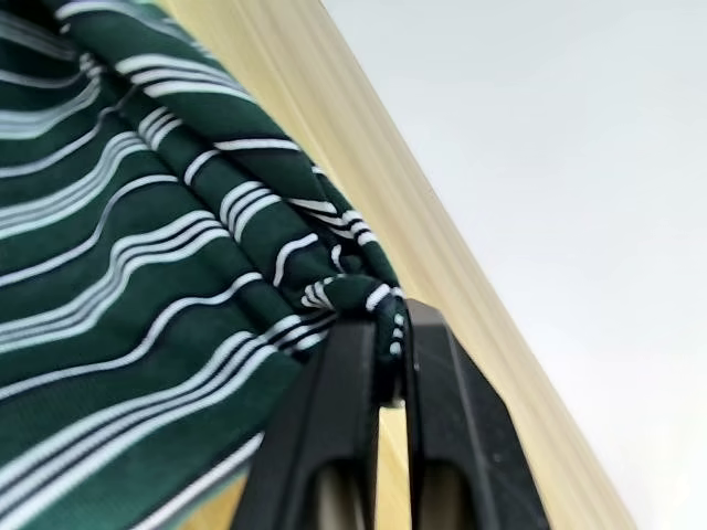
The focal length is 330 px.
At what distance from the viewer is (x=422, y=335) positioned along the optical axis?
0.071 metres

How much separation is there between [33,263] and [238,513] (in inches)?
4.94

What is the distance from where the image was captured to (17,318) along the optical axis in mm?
111

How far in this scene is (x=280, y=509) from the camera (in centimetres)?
4.8

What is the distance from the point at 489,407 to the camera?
0.060 m

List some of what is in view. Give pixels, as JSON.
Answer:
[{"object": "bunched hem", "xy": [134, 254]}]

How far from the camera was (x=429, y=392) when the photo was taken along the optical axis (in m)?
0.061

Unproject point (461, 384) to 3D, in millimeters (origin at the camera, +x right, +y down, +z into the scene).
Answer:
(19, 19, 63)

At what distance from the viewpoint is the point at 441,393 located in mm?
61

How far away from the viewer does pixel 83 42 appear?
120mm

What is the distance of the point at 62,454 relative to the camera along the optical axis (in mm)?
97

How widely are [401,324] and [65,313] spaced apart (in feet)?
0.376

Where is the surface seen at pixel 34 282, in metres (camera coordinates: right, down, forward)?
(-0.113, -0.001, 0.116)

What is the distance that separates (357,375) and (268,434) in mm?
19
